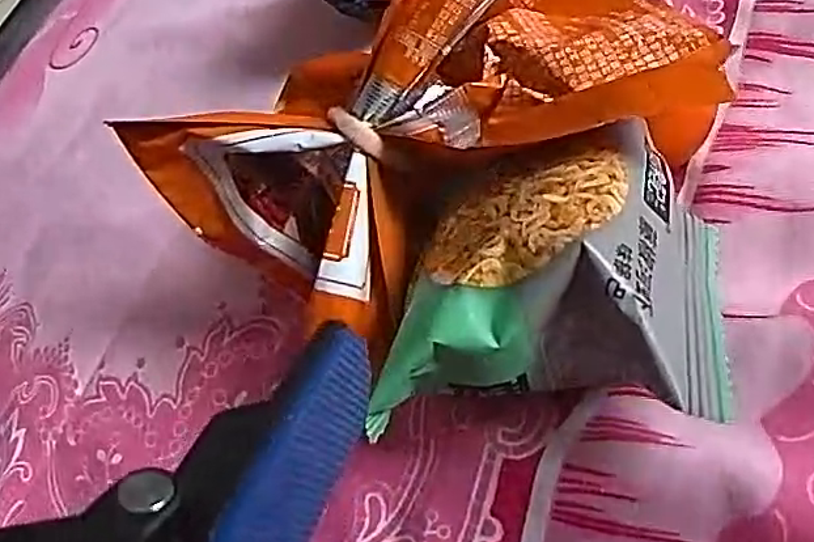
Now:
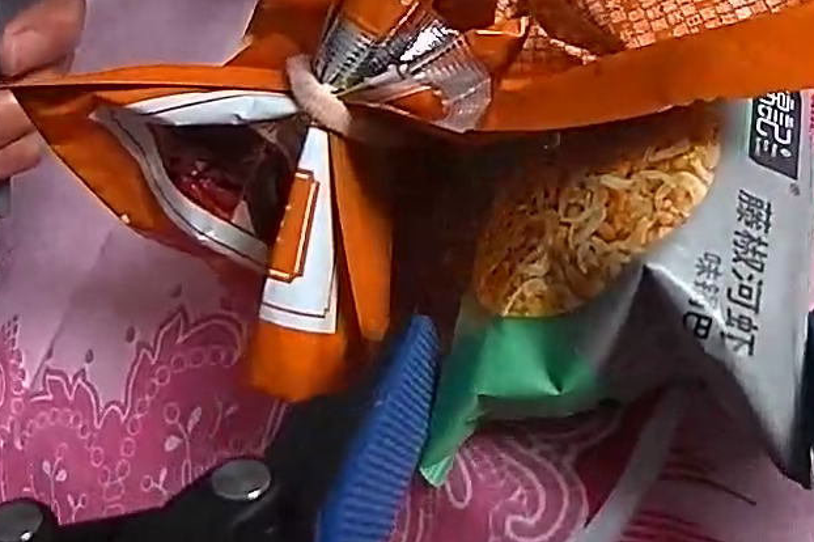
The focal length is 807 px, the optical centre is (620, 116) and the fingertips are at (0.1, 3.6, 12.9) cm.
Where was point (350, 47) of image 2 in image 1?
[381, 95]
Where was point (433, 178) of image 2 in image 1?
[441, 188]
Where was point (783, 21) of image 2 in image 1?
[678, 68]
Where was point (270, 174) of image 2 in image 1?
[312, 197]
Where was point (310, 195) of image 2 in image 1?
[354, 200]
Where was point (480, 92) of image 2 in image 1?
[473, 128]
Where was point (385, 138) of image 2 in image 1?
[402, 163]
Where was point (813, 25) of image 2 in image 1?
[698, 70]
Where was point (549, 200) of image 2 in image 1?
[501, 211]
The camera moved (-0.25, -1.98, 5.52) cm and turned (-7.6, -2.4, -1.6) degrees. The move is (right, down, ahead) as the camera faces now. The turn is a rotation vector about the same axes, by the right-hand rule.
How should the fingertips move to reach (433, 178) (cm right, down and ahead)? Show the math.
Match in image 1: (441, 188)
Lens distortion: small
With the camera's turn undone = (441, 188) rotated by (7.6, 2.4, 1.6) degrees = (476, 76)
Shift in y = 76 - 178 = -102 px
Pixels from centre = 76 - 116 = -40 px
Depth = (focal length · move down - pixels from centre · move ahead) / shift = (807 · (-1.98) - (-40) · 5.52) / (-102) = (-1597.86 - (-220.8)) / (-102) = -1377.06 / (-102) = 13.5 cm
Right of the camera = (x - centre x) · depth / focal length = (433 - 620) · 13.5 / 807 = -3.1 cm
Down from the camera = (y - centre y) · depth / focal length = (178 - 116) · 13.5 / 807 = 1.0 cm
From the fingertips = (right, down, depth) - fingertips = (-3.1, 1.0, 13.5) - (0.1, 3.6, 12.9) = (-3.2, -2.6, 0.6) cm
Would the fingertips close on that exact spot? no
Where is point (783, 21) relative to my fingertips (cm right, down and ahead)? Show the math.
Match in image 1: (678, 68)
Lens distortion: small
With the camera's turn undone = (678, 68) rotated by (7.6, 2.4, 1.6) degrees = (716, -39)
Shift in x = 716 - 783 = -67 px
Pixels from centre = 716 - 620 = 96 px
Depth = (focal length · move right - pixels from centre · move ahead) / shift = (807 · (-0.25) - 96 · 5.52) / (-67) = (-201.75 - 529.92) / (-67) = -731.67 / (-67) = 10.9 cm
Right of the camera = (x - centre x) · depth / focal length = (783 - 620) · 10.9 / 807 = 2.2 cm
Down from the camera = (y - centre y) · depth / focal length = (21 - 116) · 10.9 / 807 = -1.3 cm
From the fingertips = (right, down, depth) - fingertips = (2.2, -1.3, 10.9) - (0.1, 3.6, 12.9) = (2.1, -4.9, -2.0) cm
Would the fingertips close on that exact spot? no
